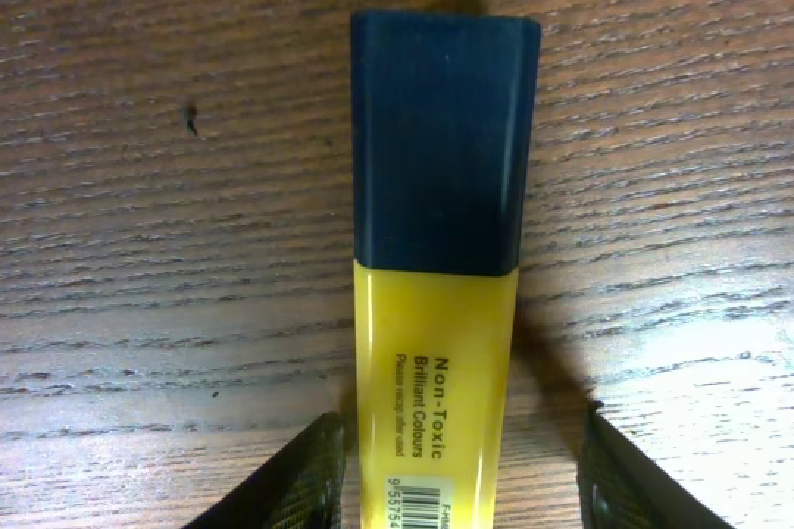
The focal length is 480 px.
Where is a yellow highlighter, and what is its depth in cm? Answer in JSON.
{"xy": [444, 66], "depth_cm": 5.9}
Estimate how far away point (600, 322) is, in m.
0.09
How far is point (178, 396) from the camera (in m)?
0.10
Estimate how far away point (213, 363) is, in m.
0.10
